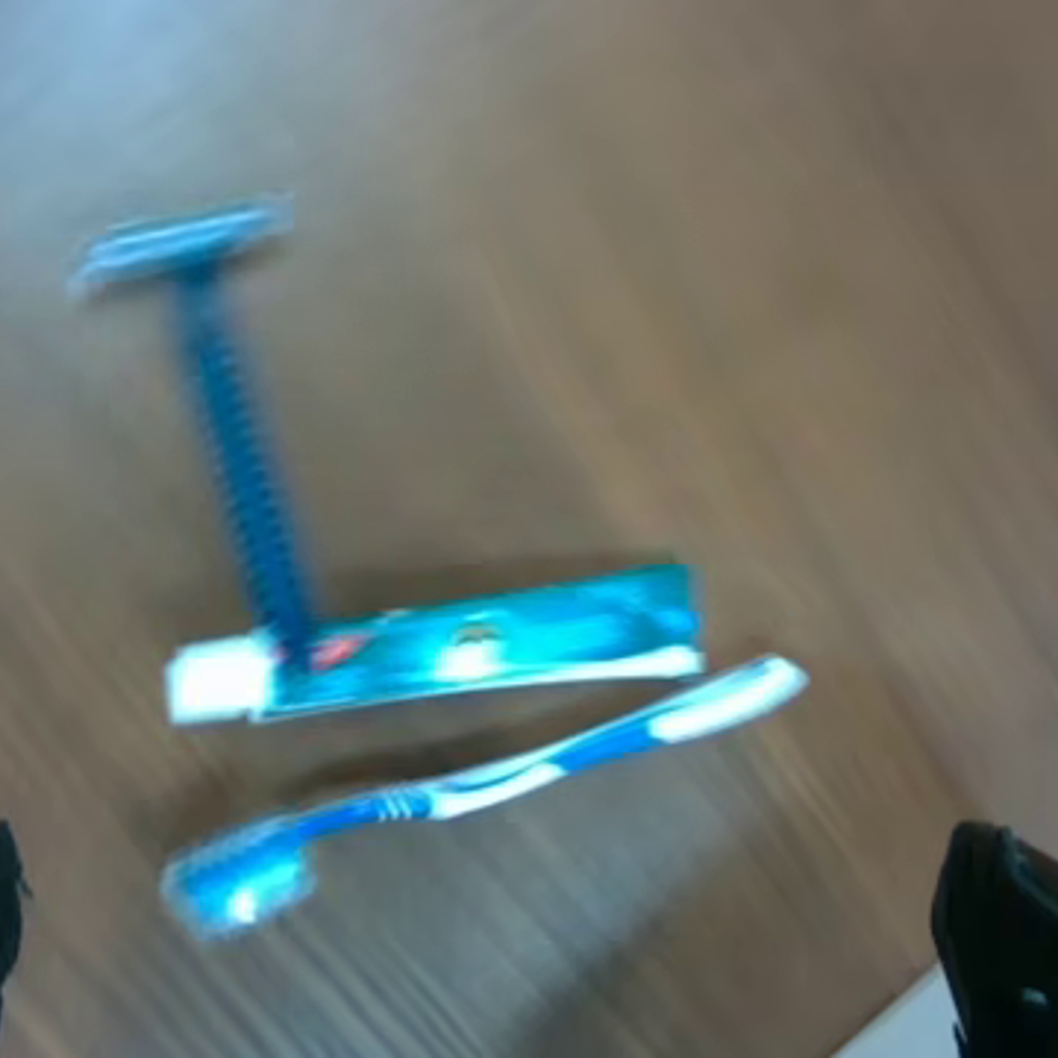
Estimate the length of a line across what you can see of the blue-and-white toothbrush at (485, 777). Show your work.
True size ~ 18.8 cm
Opposite edges: (171, 908), (777, 657)
Apparent size = sqrt((777 - 171)**2 + (908 - 657)**2) = 656 px
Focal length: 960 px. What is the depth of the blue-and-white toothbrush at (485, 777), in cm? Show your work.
Depth = focal length * true size / apparent size = 960 * 18.8 / 656 = 27.5 cm
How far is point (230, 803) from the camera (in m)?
0.259
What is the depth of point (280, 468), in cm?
24.9
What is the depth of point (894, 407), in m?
0.294
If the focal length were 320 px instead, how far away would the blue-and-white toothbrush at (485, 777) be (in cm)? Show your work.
Depth = focal length * true size / apparent size = 320 * 18.8 / 656 = 9.2 cm
